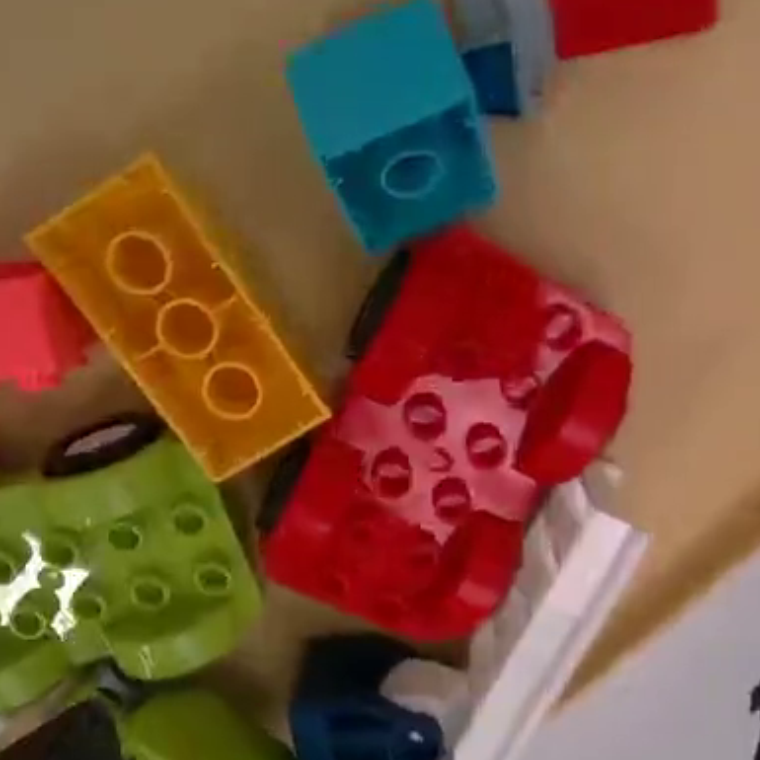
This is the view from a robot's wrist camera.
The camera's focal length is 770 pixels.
Suppose the robot picks up the green wheeled block at x=48, y=571, then the orange block at x=184, y=322. Which way does its hand move between the picks, right or left?
Answer:
right
Rotate the picture 90 degrees clockwise: which edge, bottom or top, is the orange block at x=184, y=322 now closer to?
Answer:
top
Using top-left origin pixel coordinates, which of the orange block at x=184, y=322 or the green wheeled block at x=48, y=571 has the minimum vertical coordinate?
Answer:
the orange block
Cropping in from just one edge, from which edge, bottom or top, would the green wheeled block at x=48, y=571 survive longer than the orange block at x=184, y=322?
Answer:
top
If x were measured leftward from the right edge, which of the green wheeled block at x=48, y=571 and the image centre would have the higher x, the object or the centre?
Answer:
the object
